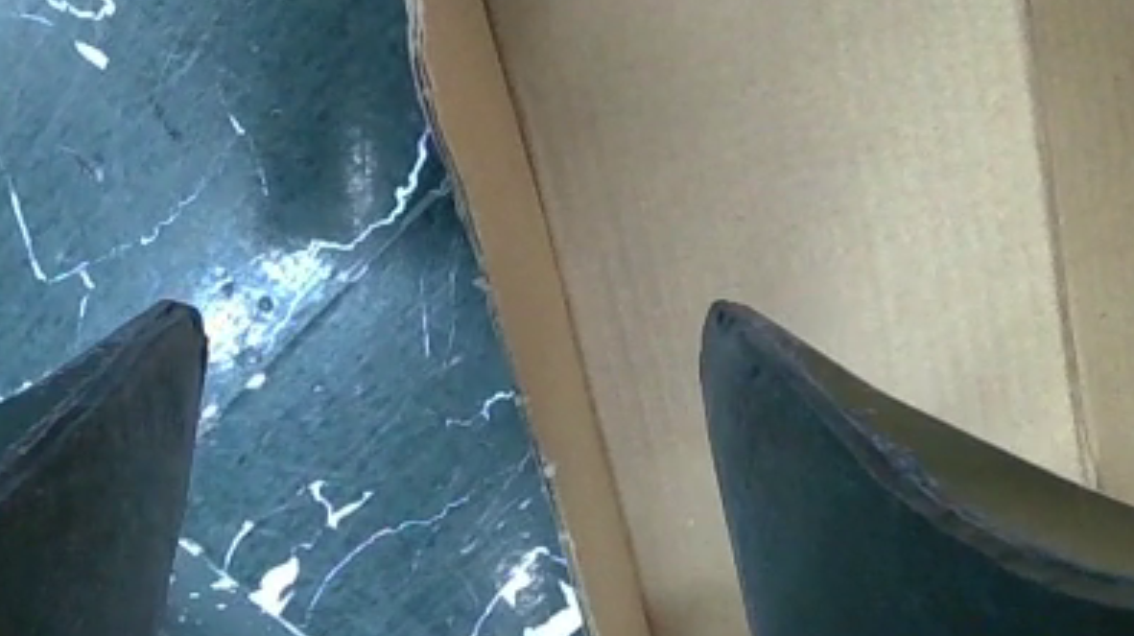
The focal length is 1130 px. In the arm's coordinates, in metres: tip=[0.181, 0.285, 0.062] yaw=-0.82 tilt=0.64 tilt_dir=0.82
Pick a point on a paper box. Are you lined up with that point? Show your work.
Paper box: pixel (833, 35)
Going straight down, the gripper lands at: (473, 234)
Offset right in the picture ≈ 0.060 m
Offset up in the picture ≈ 0.035 m
Picture right, in the arm's axes = (cos(yaw), sin(yaw)) = (cos(-0.82), sin(-0.82)) = (0.682, -0.731)
Picture up, in the arm's axes = (-sin(yaw), cos(yaw)) = (0.731, 0.682)
Move = offset right · picture right + offset up · picture up = 0.060 · (0.682, -0.731) + 0.035 · (0.731, 0.682) = (0.067, -0.020) m
Goal = tip + move = (0.181, 0.285) + (0.067, -0.020) = (0.248, 0.265) m
Distance to move = √(0.067² + (-0.020)²) = 0.070 m
Lined up (within 0.02 m)? 0.070 ≥ 0.02, so no
